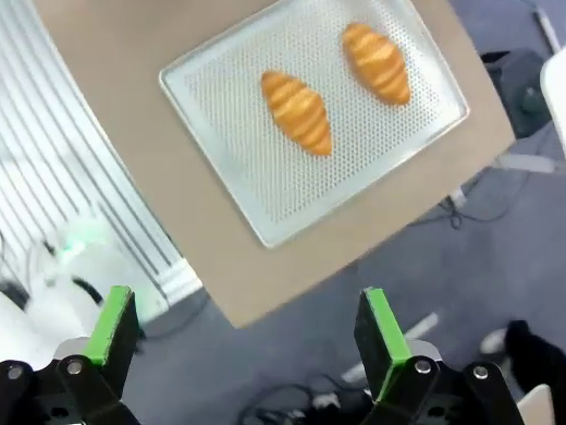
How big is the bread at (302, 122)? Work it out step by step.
True size: about 12.4 cm
Edges: (282, 73), (316, 154)
Size in the image = sqrt((316 - 282)^2 + (154 - 73)^2) = 88 px
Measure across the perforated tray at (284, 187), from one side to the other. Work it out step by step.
True size: about 30.8 cm
Edges: (264, 10), (374, 181)
Size in the image = sqrt((374 - 264)^2 + (181 - 10)^2) = 203 px
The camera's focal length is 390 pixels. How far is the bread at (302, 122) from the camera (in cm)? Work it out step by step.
Distance = focal length * true size / size in the image = 390 * 12.4 / 88 = 55.0 cm
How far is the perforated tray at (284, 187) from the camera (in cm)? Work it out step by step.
Distance = focal length * true size / size in the image = 390 * 30.8 / 203 = 59.2 cm
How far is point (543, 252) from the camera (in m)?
1.619
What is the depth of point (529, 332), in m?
1.513
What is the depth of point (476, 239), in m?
1.569
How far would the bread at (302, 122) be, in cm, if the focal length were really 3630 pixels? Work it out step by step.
Distance = focal length * true size / size in the image = 3630 * 12.4 / 88 = 511.5 cm
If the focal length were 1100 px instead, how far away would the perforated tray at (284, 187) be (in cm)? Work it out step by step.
Distance = focal length * true size / size in the image = 1100 * 30.8 / 203 = 166.9 cm
